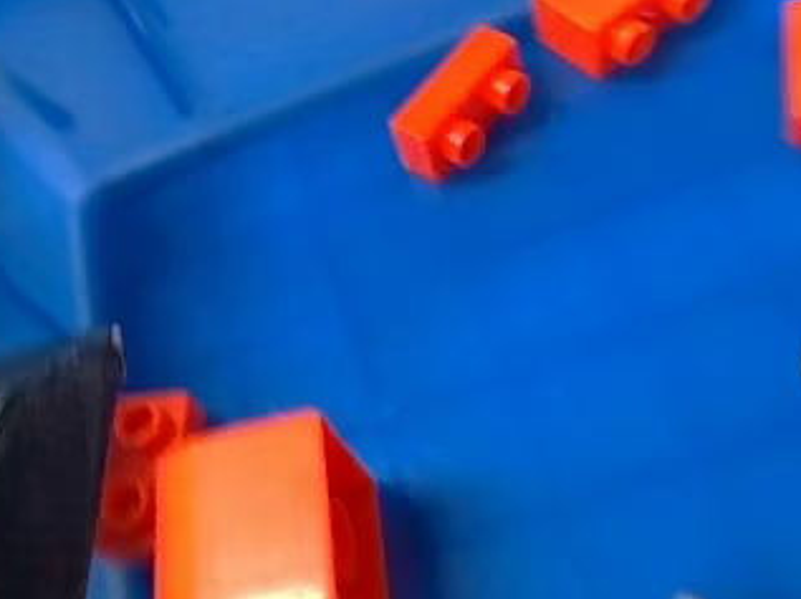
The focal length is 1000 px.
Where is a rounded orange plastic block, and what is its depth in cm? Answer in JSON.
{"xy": [269, 542], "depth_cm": 15.2}
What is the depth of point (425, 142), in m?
0.208
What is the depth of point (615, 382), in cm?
17.9
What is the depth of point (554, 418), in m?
0.179
